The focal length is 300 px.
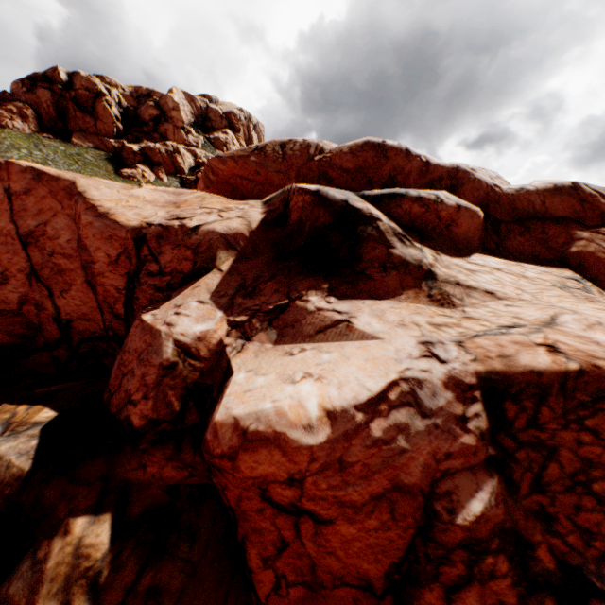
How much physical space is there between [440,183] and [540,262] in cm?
726

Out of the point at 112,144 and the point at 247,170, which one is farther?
the point at 112,144

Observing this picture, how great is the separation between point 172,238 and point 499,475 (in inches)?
599

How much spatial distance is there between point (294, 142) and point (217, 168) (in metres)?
6.20

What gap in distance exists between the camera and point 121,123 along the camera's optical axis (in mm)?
60500

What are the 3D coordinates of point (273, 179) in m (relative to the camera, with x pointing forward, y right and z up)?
(22.19, -2.11, 9.05)

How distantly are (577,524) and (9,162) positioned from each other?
26.9 metres

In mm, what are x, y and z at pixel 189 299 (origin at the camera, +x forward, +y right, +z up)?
(11812, -4411, 129)

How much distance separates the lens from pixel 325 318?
1134 centimetres

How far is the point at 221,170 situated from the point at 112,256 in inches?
459

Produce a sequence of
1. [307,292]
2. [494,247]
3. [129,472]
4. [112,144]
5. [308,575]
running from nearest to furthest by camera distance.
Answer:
[308,575]
[129,472]
[307,292]
[494,247]
[112,144]

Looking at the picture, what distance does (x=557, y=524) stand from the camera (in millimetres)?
6281

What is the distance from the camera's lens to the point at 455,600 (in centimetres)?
630

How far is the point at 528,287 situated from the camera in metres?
13.0

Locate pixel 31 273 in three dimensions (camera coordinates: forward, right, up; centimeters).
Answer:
(1636, -1465, 156)

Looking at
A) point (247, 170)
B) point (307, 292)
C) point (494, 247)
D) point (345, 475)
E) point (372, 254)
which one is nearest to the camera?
point (345, 475)

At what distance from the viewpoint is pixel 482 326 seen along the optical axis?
9.88 meters

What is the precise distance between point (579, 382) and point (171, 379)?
11.3 meters

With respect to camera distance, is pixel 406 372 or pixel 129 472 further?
pixel 129 472

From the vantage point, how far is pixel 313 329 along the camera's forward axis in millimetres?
11234

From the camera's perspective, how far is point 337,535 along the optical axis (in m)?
6.98

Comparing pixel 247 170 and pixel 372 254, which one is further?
pixel 247 170

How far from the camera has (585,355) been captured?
766 centimetres
